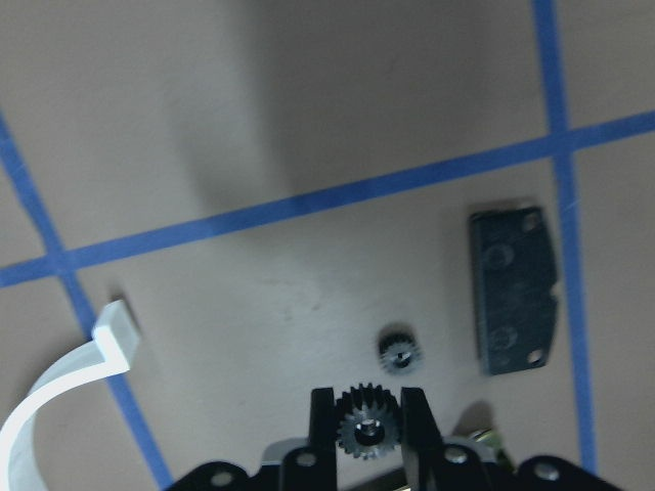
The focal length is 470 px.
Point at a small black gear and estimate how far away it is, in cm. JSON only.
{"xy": [399, 348], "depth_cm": 23.8}
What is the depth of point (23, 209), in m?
0.213
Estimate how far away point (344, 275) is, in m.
0.236
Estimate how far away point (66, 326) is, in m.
0.233
